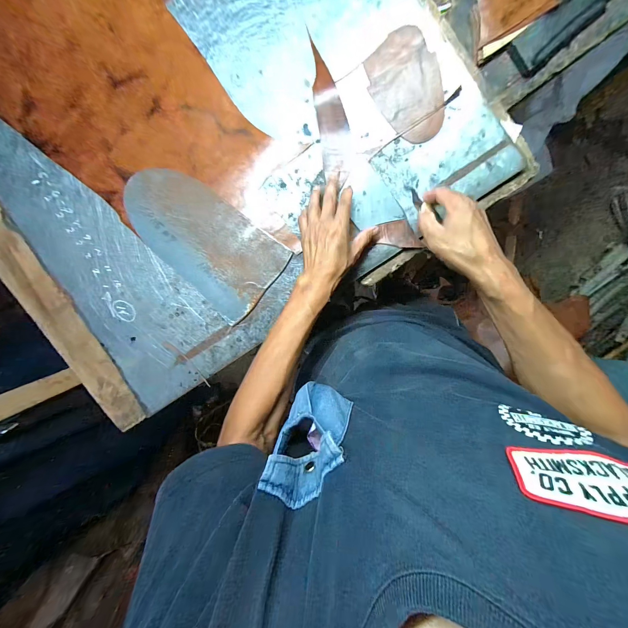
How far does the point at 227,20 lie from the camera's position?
1.409 ft

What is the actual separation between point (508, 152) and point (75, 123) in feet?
2.299

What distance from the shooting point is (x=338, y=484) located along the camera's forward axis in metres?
0.191

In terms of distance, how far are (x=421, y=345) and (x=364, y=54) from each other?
450 millimetres

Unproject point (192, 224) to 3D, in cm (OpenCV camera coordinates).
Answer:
(-20.8, -15.2, 46.8)

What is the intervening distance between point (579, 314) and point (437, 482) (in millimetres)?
1384

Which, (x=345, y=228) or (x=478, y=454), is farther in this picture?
(x=345, y=228)

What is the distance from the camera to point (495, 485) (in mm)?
172

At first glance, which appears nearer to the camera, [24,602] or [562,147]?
[24,602]

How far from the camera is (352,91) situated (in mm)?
425

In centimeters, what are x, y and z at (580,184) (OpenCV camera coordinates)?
(119.8, -58.3, 123.0)

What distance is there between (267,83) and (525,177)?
432mm

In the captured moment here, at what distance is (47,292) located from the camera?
501 millimetres

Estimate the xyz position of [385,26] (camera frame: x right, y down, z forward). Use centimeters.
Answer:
(10.8, -43.6, 41.4)

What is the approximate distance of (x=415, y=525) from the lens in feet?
0.512

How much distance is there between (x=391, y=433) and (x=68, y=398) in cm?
57.7

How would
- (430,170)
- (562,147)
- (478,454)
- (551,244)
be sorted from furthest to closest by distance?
(551,244)
(562,147)
(430,170)
(478,454)

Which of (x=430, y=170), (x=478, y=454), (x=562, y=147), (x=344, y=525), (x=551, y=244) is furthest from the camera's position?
(x=551, y=244)

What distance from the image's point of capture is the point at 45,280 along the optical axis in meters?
0.500

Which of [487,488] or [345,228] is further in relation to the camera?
[345,228]

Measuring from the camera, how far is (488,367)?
303mm

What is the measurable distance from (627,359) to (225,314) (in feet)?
5.551

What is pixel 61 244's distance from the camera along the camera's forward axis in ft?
1.602
